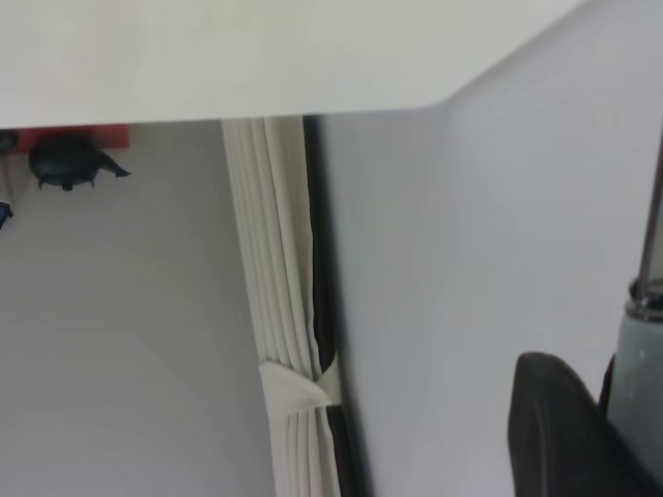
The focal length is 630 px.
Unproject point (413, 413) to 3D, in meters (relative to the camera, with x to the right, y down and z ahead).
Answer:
(0.105, 0.221, 0.888)

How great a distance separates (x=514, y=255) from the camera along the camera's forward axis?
0.591 m

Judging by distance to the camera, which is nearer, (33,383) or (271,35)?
(271,35)

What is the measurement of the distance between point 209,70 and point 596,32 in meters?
0.290

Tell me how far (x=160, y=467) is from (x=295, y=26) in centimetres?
108.1

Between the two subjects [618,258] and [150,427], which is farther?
[150,427]

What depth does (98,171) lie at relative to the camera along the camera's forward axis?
52.82 inches

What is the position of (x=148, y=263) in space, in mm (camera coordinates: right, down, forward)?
(-400, 16, 1343)

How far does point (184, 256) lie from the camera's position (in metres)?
1.362

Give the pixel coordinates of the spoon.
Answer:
(637, 384)

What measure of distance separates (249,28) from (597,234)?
0.296m

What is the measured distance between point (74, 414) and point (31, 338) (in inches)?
6.86

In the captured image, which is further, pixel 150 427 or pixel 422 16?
pixel 150 427

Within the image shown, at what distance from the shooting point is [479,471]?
0.717 m

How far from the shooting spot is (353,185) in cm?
100.6

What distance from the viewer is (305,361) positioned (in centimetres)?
116.9

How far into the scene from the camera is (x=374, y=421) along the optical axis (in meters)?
1.065

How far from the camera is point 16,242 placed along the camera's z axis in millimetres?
1291
